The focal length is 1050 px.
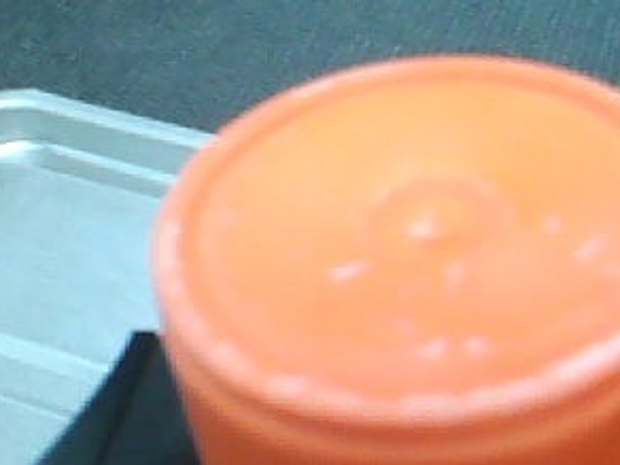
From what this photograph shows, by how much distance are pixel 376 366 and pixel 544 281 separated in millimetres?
14

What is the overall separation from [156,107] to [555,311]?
16.0cm

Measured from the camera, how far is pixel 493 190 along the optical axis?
0.082 meters

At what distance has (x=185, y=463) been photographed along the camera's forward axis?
0.091 meters

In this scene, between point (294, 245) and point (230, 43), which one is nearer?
point (294, 245)

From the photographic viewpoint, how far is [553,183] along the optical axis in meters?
0.082

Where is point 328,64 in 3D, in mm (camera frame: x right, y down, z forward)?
(4, -36, 227)

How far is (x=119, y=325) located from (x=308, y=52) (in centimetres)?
7.8

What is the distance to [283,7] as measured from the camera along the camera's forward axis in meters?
0.240

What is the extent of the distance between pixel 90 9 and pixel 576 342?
0.195 m

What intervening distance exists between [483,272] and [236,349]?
18mm

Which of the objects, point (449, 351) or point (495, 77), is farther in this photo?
point (495, 77)

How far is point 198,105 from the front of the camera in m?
0.221

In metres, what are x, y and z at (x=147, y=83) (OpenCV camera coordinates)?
(-0.034, -0.032, 0.226)

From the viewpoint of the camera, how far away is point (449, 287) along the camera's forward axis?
76 mm

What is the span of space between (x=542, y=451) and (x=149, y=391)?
0.138ft

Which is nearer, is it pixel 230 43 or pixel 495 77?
pixel 495 77

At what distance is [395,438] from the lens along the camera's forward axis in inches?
2.69

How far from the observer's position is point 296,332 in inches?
2.94

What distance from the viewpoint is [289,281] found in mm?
79

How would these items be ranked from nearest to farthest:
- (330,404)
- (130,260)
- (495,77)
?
(330,404) → (495,77) → (130,260)

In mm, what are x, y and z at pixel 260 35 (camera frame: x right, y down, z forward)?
(-11, -44, 234)

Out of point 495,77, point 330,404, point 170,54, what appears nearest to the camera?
point 330,404
